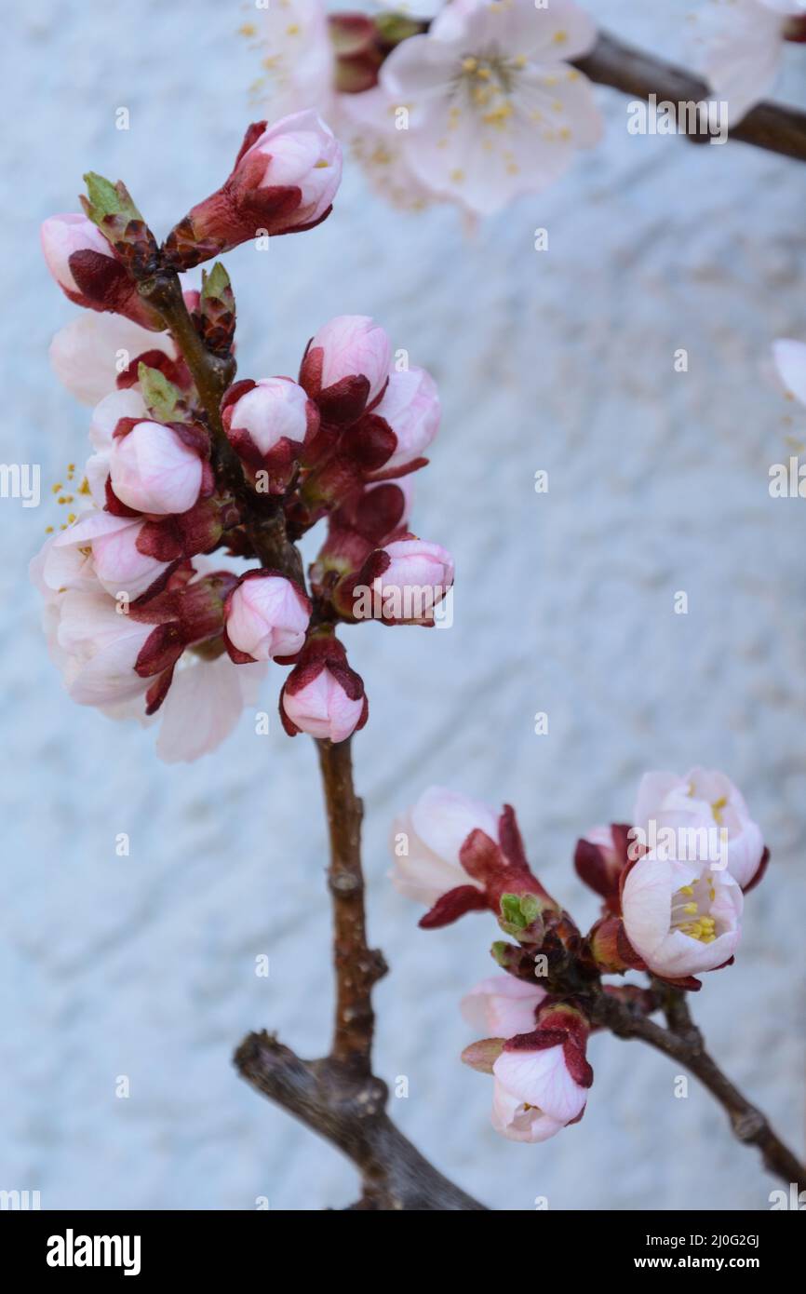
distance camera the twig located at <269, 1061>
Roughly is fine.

0.27m.

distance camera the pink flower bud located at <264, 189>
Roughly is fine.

0.23m.

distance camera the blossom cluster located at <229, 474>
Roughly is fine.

0.24m.

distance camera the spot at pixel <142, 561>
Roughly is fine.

0.23m.

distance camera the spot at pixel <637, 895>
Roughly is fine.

0.24m.

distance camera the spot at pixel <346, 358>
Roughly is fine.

0.24m.

